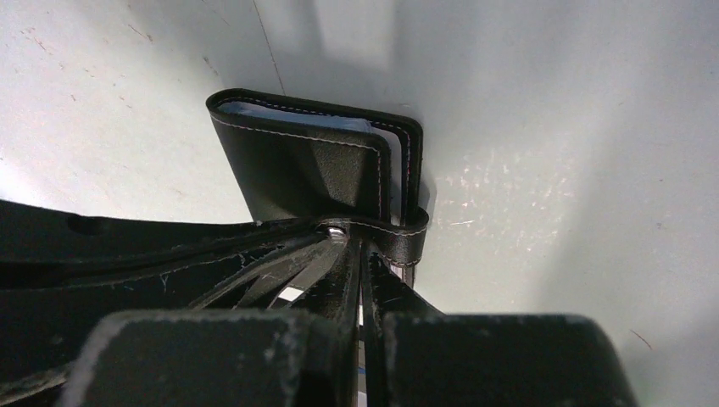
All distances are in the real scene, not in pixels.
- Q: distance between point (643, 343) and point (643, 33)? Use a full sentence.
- Measured in 3D, the distance from point (643, 343) to point (643, 33) is 13.2 centimeters.
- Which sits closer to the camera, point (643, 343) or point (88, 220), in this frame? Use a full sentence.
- Looking at point (643, 343) and point (88, 220), the camera sits closer to point (88, 220).
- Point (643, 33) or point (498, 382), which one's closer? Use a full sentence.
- Weighing point (498, 382) against point (643, 33) for camera distance, the nearer is point (498, 382).
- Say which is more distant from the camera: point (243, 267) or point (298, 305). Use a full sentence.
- Out of point (243, 267) and point (298, 305), the one further from the camera is point (243, 267).
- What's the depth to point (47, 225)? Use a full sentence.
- From the viewpoint of this photo, point (47, 225) is 8.5 centimeters away.
